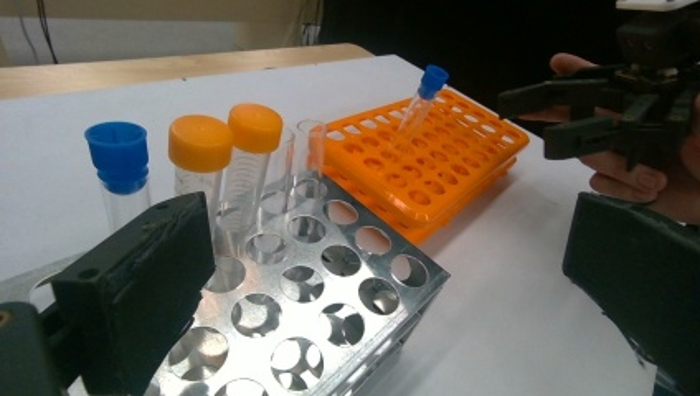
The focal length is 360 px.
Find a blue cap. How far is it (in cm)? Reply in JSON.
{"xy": [114, 137], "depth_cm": 11.5}
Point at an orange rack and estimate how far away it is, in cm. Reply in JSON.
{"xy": [415, 180], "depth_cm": 27.9}
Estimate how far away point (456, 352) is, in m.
0.230
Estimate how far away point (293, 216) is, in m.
0.178
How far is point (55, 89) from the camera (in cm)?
36.2
